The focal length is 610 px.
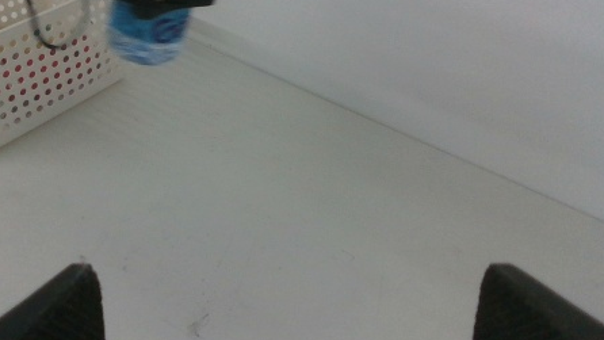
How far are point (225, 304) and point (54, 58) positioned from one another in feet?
1.12

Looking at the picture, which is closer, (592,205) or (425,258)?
(425,258)

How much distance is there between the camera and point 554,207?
28.03 inches

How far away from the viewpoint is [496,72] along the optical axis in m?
0.66

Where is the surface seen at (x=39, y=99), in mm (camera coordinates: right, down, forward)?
(-301, -81, 680)

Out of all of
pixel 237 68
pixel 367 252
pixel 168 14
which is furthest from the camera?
pixel 237 68

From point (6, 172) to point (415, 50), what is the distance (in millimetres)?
473

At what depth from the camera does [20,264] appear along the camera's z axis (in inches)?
21.71

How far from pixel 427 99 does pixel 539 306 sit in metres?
0.65

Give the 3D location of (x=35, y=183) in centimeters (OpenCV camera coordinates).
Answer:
(-28.4, 1.5, 63.4)

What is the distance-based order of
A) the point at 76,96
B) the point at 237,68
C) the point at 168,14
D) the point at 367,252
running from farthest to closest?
the point at 237,68 > the point at 76,96 > the point at 367,252 > the point at 168,14

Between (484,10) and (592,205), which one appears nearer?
(484,10)

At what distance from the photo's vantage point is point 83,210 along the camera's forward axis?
0.61m

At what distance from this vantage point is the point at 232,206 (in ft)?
2.12

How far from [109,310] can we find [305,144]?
31.7 cm

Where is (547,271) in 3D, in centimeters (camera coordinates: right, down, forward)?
(24.2, 10.0, 63.6)

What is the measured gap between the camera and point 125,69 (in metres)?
0.80

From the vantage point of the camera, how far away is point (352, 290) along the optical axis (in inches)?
22.93

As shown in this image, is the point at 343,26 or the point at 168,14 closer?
the point at 168,14

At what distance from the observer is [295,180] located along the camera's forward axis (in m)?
0.69

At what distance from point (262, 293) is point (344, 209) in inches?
5.83

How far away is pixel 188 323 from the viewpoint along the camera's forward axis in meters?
0.53

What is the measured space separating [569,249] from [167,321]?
1.370ft
